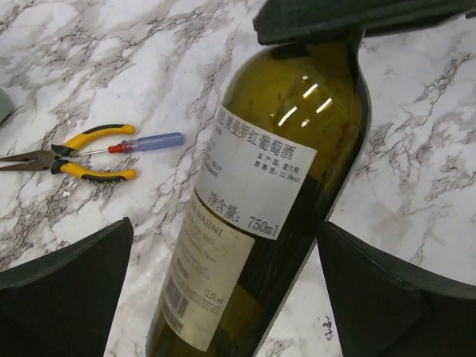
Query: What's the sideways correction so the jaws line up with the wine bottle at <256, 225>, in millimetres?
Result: The lateral offset of the wine bottle at <256, 225> from the gripper fingertips is 15 millimetres to the right.
